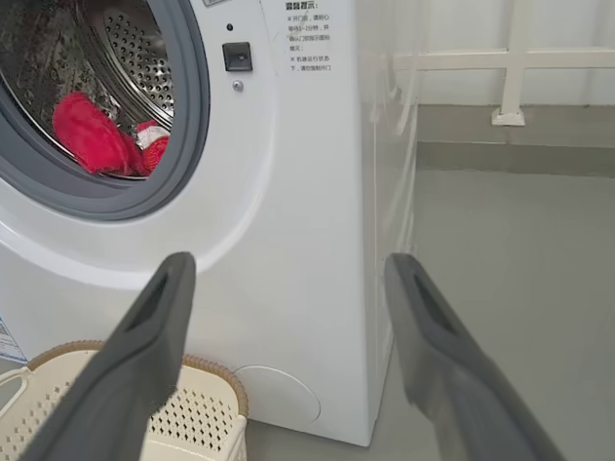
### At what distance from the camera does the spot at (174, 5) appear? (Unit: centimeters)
33.9

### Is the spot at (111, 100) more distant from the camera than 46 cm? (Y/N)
Y

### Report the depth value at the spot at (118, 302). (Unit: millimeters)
521

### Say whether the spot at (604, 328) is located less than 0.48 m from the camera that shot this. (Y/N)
N

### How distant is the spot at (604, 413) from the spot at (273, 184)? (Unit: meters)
0.494

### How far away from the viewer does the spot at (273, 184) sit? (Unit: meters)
0.380

